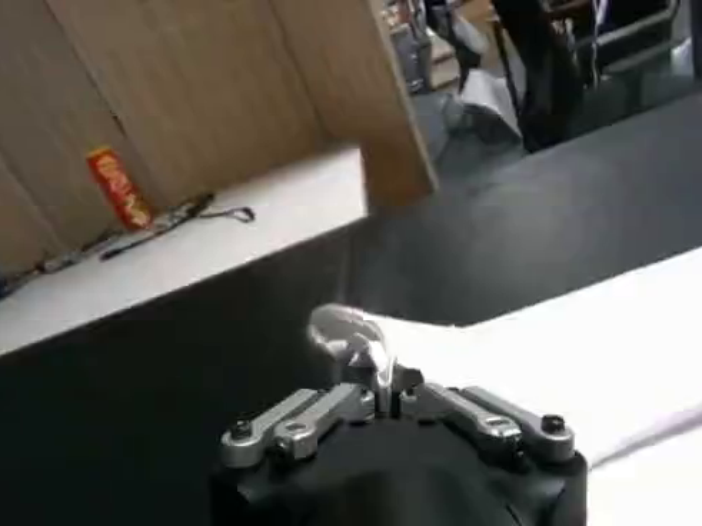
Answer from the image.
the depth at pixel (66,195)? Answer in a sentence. The depth is 1.387 m.
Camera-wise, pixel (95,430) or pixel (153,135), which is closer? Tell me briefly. Pixel (95,430), it seems.
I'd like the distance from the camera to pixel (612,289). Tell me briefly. 0.306 m from the camera.
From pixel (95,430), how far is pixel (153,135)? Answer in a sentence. I get 1.053 m.
